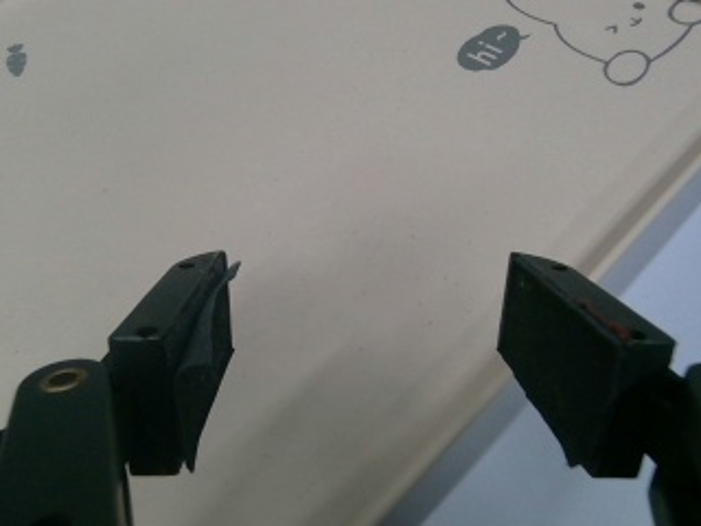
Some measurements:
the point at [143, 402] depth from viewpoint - 68 millimetres
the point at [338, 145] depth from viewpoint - 166 millimetres
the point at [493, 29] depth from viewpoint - 195 millimetres
